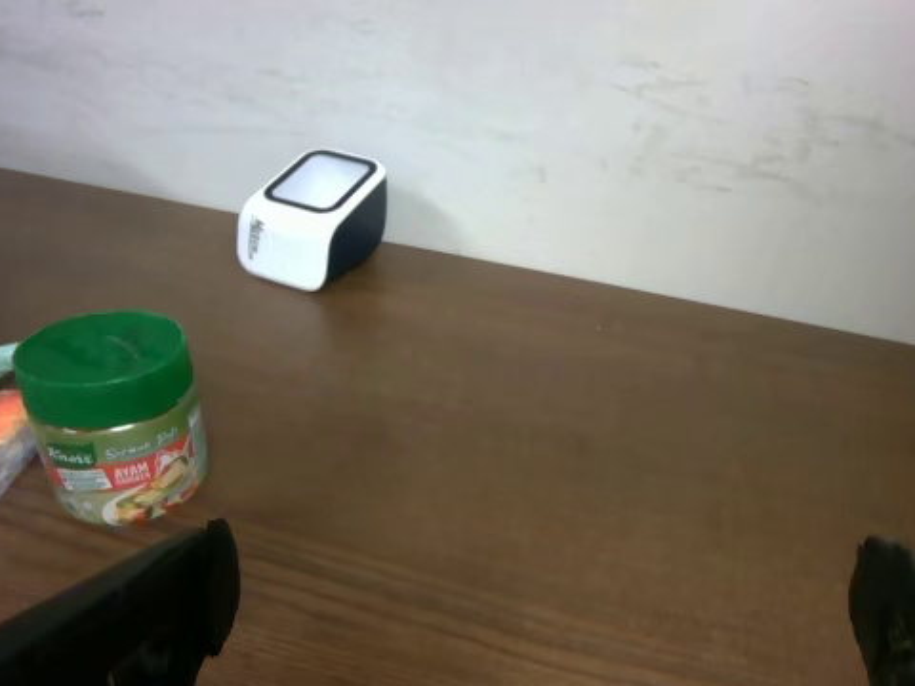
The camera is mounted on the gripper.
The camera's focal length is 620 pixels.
In the left-right direction, the jar seen at (103, 363) is displaced from the claw by nineteen centimetres to the left.
For the fingertips to be even with the jar seen at (103, 363), the arm must advance seventeen centimetres.
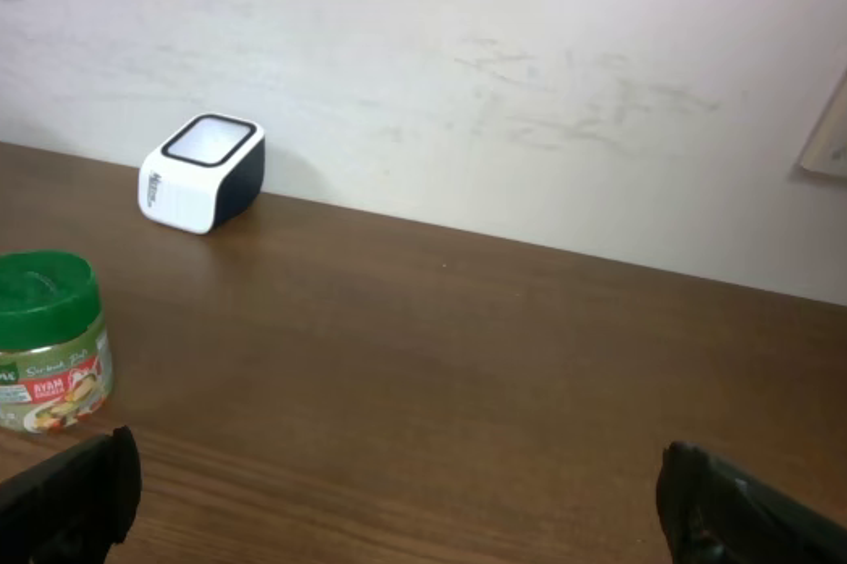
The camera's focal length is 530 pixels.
In the left-right direction, the jar seen at (25, 294) is displaced from the claw by nineteen centimetres to the left.
For the fingertips to be even with the jar seen at (25, 294), the arm must advance seventeen centimetres.
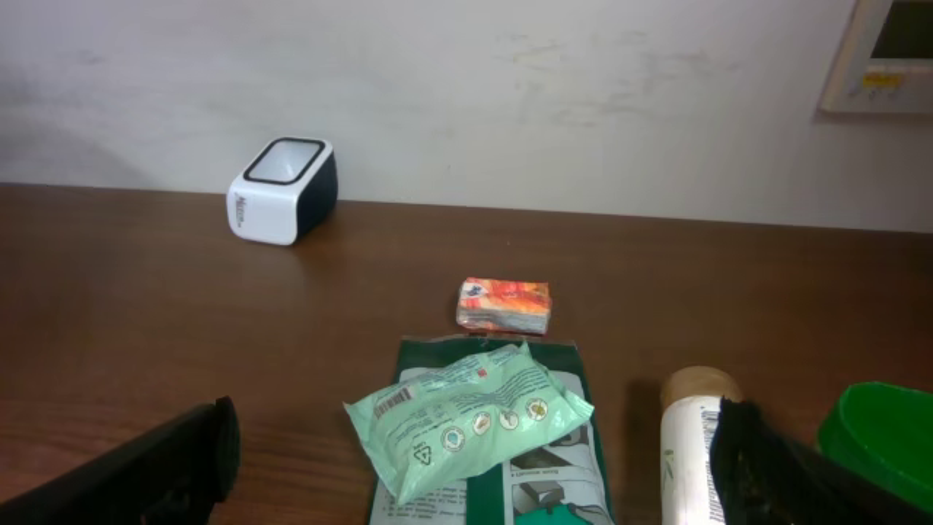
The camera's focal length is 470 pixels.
In the left-right direction, the barcode seen at (403, 395) is displaced from the claw by four centimetres to the left.
For the fingertips to be even with the teal pouch seen at (474, 413), the arm must advance thirteen centimetres.
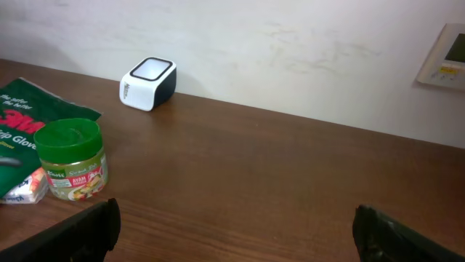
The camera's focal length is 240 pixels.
In the left-right direction, the jar seen at (68, 138) is displaced from the claw by nineteen centimetres to the left.
For the fingertips to be even with the jar seen at (68, 138), the arm must advance seventeen centimetres.
